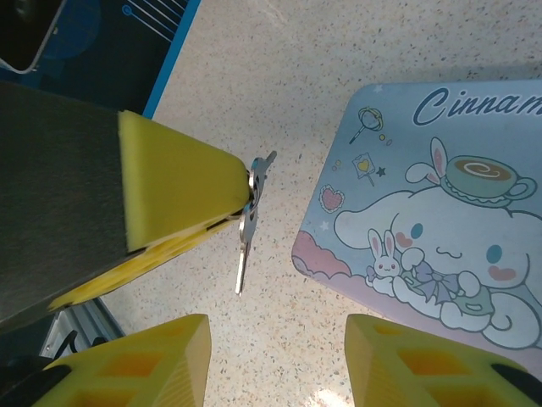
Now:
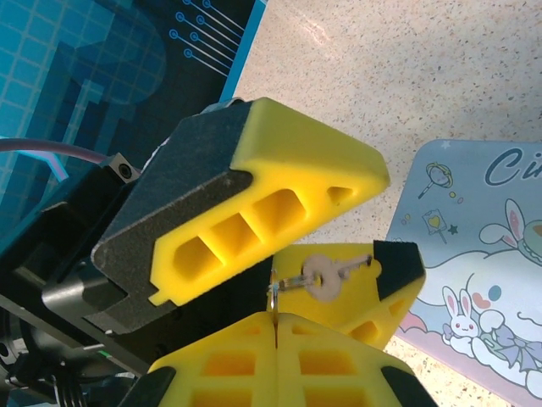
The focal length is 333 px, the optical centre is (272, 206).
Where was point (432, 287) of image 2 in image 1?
[358, 231]
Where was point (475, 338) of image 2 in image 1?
[396, 277]
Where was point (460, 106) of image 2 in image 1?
[397, 67]
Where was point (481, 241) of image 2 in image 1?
[407, 180]
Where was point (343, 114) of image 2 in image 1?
[285, 77]
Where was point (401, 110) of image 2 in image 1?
[342, 72]
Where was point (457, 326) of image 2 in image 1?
[380, 267]
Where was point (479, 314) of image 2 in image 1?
[401, 253]
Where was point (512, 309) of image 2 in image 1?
[432, 245]
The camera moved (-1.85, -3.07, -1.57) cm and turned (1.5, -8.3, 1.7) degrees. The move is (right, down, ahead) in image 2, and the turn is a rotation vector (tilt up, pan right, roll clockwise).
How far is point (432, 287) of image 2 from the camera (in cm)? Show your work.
Match in image 1: (358, 231)
Lens distortion: small
Corrected for the turn = (358, 231) rotated by (-1.5, 8.3, -1.7) degrees = (413, 238)
Shift in y = 238 - 287 = -49 px
Pixels from centre = 238 - 206 = 32 px
Depth = (focal length × move down - pixels from centre × move ahead) / shift = (333 × (-3.07) - 32 × (-1.57)) / (-49) = (-1022.31 - (-50.24)) / (-49) = -972.07 / (-49) = 19.8 cm
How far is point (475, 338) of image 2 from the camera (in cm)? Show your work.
Match in image 1: (396, 277)
Lens distortion: small
Corrected for the turn = (396, 277) rotated by (-1.5, 8.3, -1.7) degrees = (458, 287)
Shift in y = 287 - 338 = -51 px
Pixels from centre = 287 - 206 = 81 px
Depth = (focal length × move down - pixels from centre × move ahead) / shift = (333 × (-3.07) - 81 × (-1.57)) / (-51) = (-1022.31 - (-127.17)) / (-51) = -895.14 / (-51) = 17.6 cm
